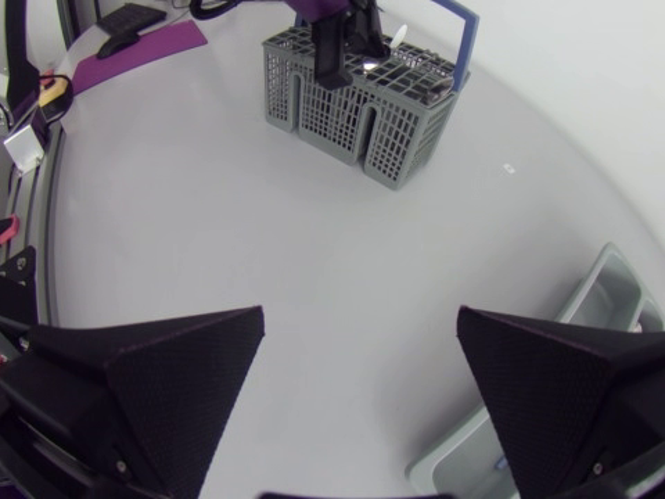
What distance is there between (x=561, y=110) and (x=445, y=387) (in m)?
0.619

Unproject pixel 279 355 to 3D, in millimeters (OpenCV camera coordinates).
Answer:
(-46, 89, 252)

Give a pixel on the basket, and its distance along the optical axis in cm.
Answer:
(358, 97), 28.2 cm

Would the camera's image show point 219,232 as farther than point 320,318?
Yes

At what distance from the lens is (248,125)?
1.309 ft

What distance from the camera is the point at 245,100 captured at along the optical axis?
1.412 feet

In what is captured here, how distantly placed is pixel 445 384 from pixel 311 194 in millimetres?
238

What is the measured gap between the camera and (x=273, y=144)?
1.249 feet

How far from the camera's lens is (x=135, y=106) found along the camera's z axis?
41.5 cm

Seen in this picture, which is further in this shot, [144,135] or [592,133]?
[592,133]

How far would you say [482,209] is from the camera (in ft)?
1.177

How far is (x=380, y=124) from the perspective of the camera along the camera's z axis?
0.287 metres

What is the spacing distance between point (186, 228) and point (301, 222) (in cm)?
12.4

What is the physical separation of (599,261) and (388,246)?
0.250 m

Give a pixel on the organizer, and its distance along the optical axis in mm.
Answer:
[600,294], 301 mm

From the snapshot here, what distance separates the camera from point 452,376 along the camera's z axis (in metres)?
0.252

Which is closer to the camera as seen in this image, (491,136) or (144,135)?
(144,135)

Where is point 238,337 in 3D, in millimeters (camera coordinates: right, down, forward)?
(-30, 28, 95)

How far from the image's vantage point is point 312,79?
30.0 cm
